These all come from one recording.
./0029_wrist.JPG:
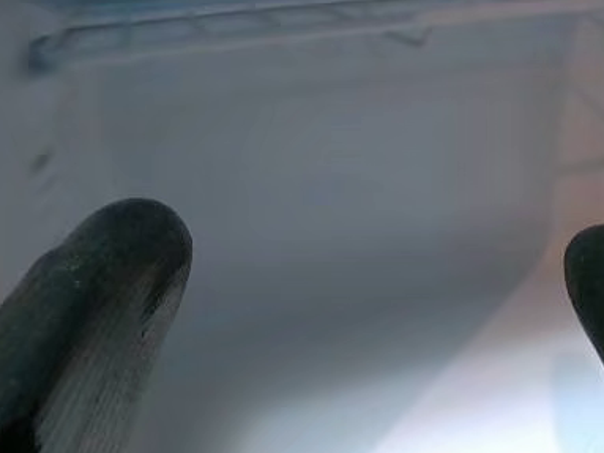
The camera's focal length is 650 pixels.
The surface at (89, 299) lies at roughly 7.1 centimeters from the camera.
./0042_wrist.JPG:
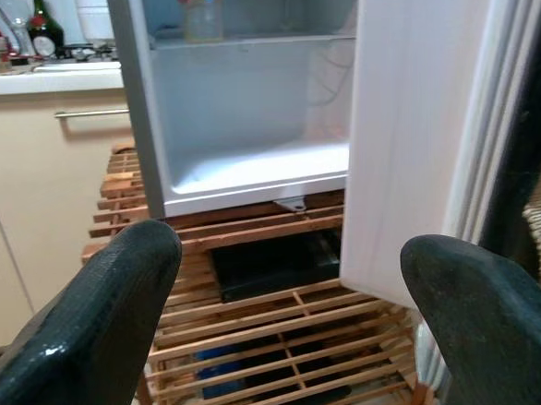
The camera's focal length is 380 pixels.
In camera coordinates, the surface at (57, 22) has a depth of 108.4 centimeters.
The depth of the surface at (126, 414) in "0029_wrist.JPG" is 8.5 centimeters.
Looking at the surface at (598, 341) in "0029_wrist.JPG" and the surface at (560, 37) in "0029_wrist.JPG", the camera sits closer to the surface at (598, 341) in "0029_wrist.JPG".
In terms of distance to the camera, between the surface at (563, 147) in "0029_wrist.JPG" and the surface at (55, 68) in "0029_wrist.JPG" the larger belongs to the surface at (563, 147) in "0029_wrist.JPG".
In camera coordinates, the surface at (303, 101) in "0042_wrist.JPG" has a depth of 70.2 centimeters.
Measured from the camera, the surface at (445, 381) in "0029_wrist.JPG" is 32.6 centimeters away.
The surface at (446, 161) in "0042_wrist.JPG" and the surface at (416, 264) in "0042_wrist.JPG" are 15.3 centimeters apart.
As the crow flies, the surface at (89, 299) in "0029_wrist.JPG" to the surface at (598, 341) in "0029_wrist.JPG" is 7.1 centimeters.
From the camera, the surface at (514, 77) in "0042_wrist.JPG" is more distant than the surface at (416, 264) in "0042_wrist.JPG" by 9.2 centimeters.
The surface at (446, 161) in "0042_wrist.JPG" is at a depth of 22.6 centimeters.
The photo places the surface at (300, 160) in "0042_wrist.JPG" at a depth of 62.6 centimeters.
